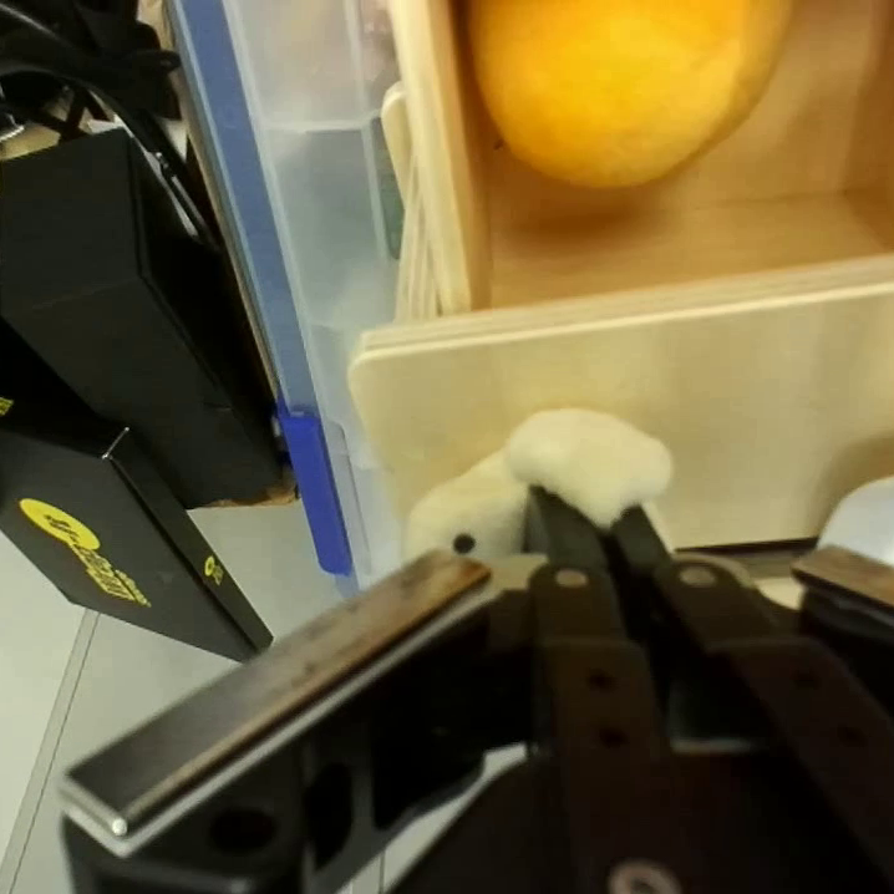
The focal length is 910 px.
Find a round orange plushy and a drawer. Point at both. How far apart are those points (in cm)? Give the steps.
Round orange plushy: at (621, 79), depth ≈ 16.4 cm
Drawer: at (743, 303), depth ≈ 15.5 cm
Gap in the image plane ≈ 4.6 cm
Depth gap = 16.4 − 15.5 = 0.9 cm
Straight-line distance = √(gap in the image plane² + depth gap²) = √(4.6² + 0.9²) = 4.7 cm
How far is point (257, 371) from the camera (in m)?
0.497
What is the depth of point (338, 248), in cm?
28.8
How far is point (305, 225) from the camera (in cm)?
28.3
